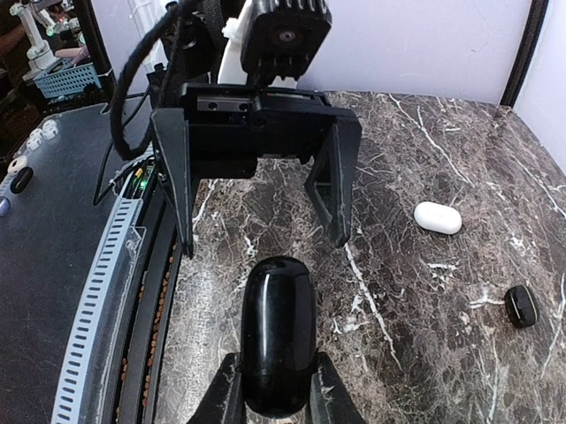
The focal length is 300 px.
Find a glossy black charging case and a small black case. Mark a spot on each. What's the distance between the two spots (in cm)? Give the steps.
Glossy black charging case: at (278, 340), depth ≈ 7.6 cm
Small black case: at (521, 306), depth ≈ 25.6 cm
Offset across the image ≈ 29.1 cm
Depth offset = 25.6 - 7.6 = 18.0 cm
Straight-line distance = √(offset across the image² + depth offset²) = √(29.1² + 18.0²) = 34.2 cm
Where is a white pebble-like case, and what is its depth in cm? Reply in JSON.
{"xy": [438, 217], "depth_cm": 34.7}
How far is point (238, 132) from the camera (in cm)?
18.7
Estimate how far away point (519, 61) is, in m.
0.514
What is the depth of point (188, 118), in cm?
17.6
